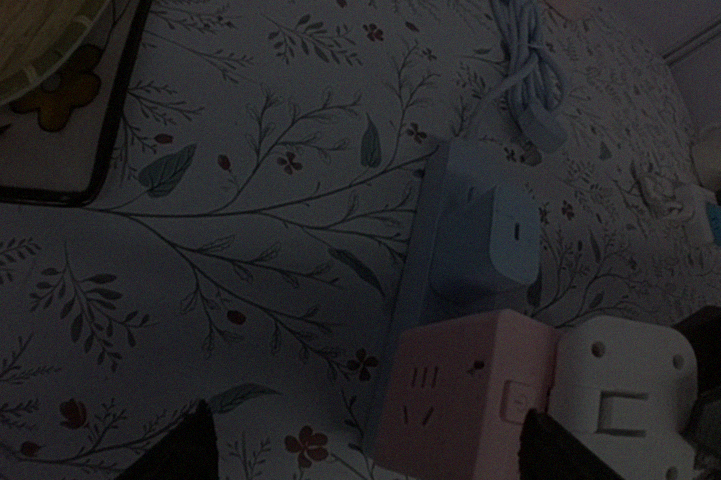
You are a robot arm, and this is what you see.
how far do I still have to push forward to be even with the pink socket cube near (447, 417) about 2.4cm
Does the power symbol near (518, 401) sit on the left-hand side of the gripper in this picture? nope
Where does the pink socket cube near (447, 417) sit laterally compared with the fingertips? right by 2.5cm
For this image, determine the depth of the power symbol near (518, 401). about 11.7cm
